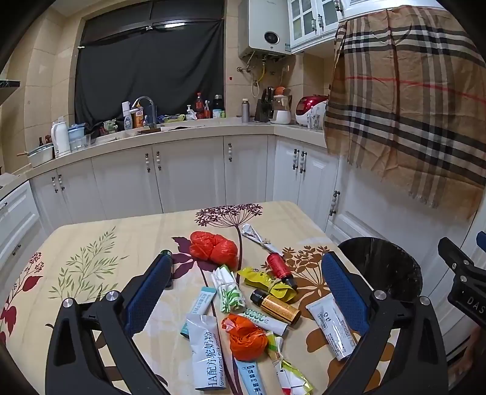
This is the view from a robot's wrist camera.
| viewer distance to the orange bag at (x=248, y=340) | 15.4 centimeters |
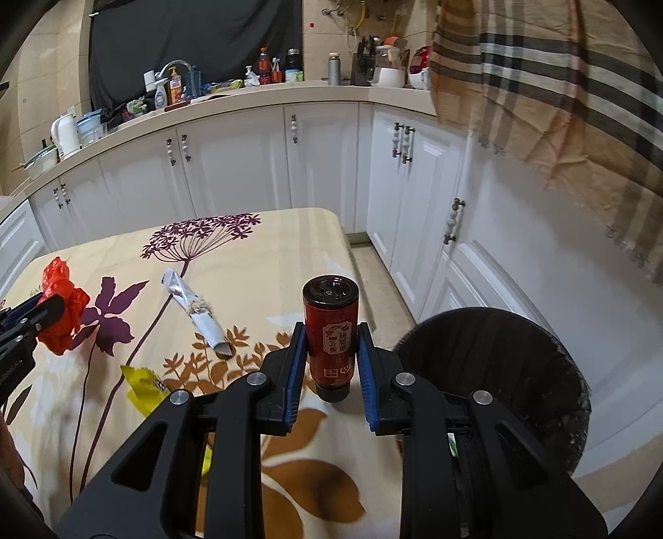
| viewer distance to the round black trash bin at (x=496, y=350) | 28.6 centimeters |
